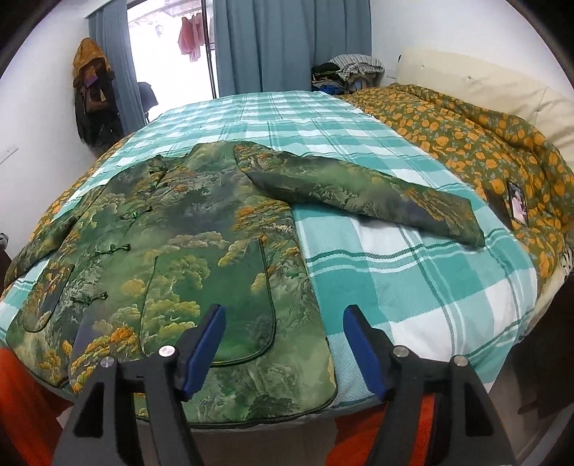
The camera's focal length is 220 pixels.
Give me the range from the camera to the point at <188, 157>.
~50.8 cm
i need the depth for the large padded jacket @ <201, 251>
~25.8 cm
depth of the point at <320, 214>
~34.1 cm
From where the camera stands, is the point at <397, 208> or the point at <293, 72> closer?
the point at <397, 208>
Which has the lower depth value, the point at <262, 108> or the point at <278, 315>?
the point at <278, 315>
